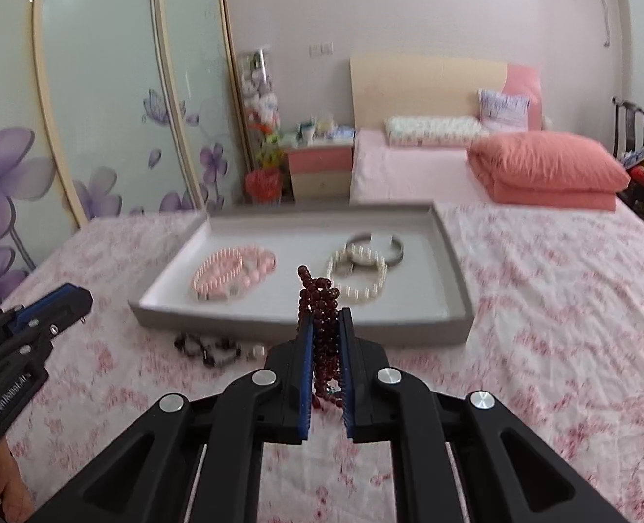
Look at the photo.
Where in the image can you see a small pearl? (256,351)
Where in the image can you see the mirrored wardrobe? (107,97)
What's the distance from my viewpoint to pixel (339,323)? about 106 mm
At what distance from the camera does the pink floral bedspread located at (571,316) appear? about 219 mm
